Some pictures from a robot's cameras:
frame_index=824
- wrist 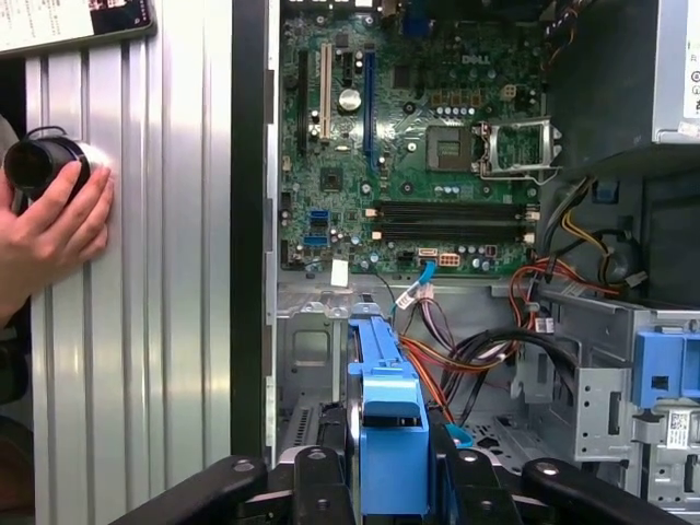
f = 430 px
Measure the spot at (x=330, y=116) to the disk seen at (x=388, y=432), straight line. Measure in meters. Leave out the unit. 0.334
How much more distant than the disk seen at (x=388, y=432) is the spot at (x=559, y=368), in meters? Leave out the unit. 0.195
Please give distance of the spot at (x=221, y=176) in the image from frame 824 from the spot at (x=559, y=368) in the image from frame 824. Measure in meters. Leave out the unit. 0.344
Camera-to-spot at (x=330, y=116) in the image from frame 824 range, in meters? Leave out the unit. 0.405
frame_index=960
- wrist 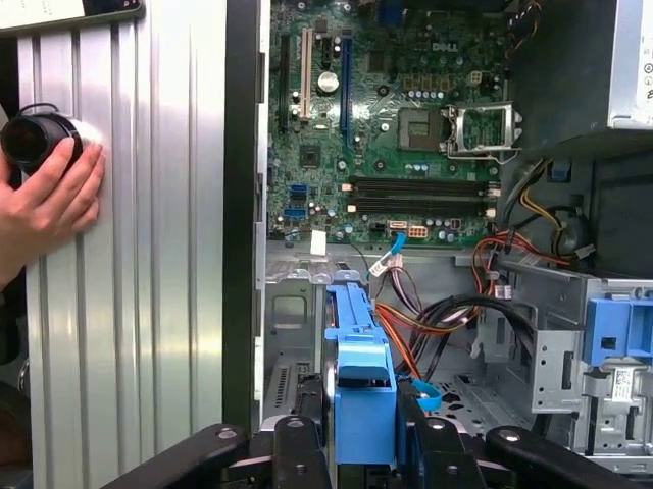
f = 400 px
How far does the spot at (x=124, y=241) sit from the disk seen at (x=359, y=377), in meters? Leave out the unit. 0.371
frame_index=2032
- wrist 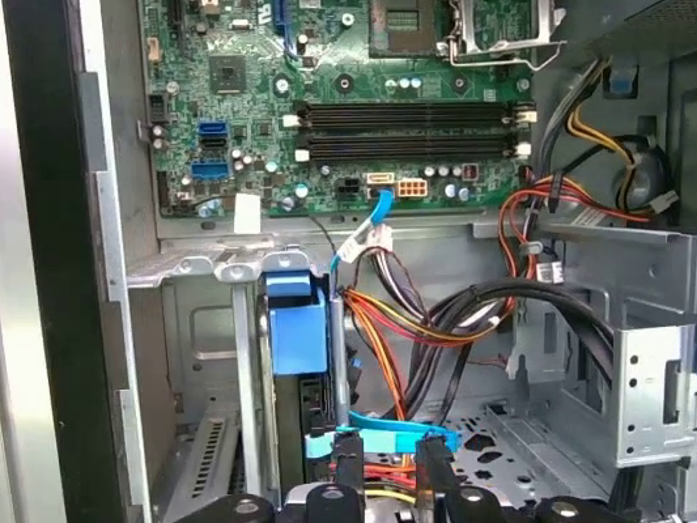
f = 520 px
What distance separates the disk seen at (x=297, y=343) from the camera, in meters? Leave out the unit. 0.204
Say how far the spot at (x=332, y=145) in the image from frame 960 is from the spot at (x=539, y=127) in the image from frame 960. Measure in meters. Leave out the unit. 0.194
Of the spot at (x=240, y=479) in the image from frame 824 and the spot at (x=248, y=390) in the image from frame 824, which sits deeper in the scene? spot at (x=248, y=390) in the image from frame 824
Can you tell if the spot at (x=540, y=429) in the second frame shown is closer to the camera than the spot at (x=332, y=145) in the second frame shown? yep
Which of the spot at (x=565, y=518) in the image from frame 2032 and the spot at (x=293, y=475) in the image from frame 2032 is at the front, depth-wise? spot at (x=565, y=518) in the image from frame 2032
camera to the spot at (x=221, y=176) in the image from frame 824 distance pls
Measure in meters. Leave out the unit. 0.423
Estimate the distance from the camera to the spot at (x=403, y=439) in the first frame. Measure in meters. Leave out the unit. 0.133
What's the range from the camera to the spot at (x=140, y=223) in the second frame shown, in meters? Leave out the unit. 0.426
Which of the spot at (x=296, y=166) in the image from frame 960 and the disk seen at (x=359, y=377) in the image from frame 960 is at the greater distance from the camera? spot at (x=296, y=166) in the image from frame 960
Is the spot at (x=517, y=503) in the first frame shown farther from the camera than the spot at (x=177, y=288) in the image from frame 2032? nope
